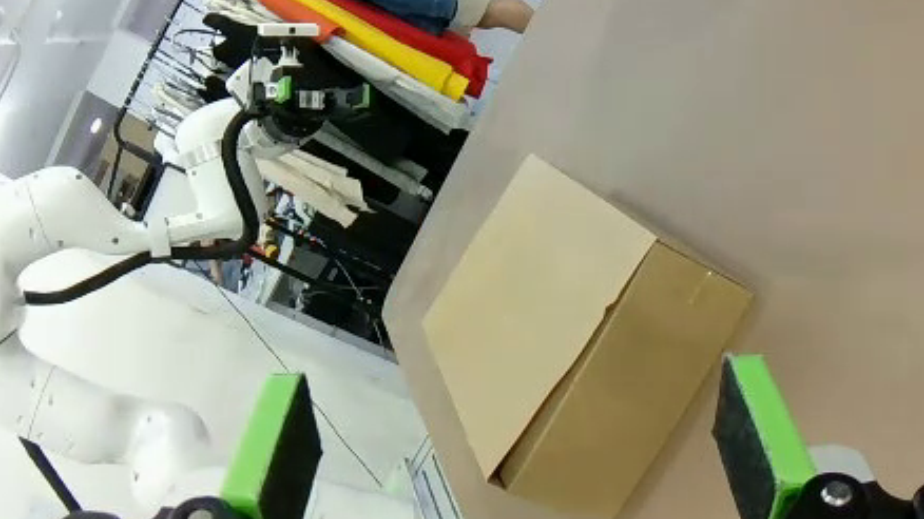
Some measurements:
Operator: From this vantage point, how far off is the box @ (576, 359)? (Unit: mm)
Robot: Somewhere near 433 mm.
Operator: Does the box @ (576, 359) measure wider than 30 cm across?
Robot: No.
